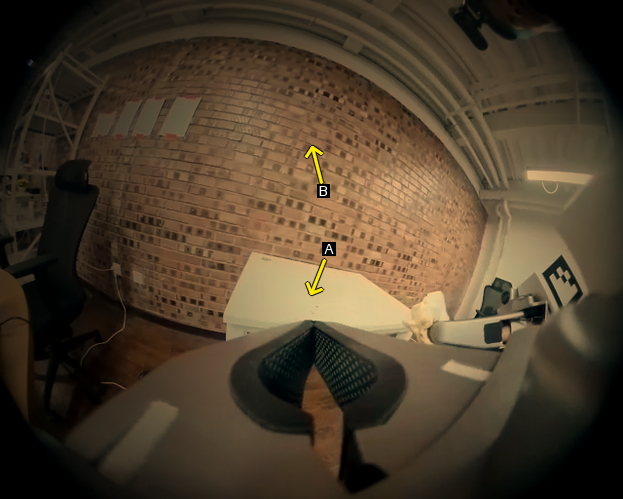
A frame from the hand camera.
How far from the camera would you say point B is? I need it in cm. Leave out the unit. 82.0
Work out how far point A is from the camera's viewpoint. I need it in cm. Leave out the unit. 55.4
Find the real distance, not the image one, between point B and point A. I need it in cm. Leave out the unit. 85.8
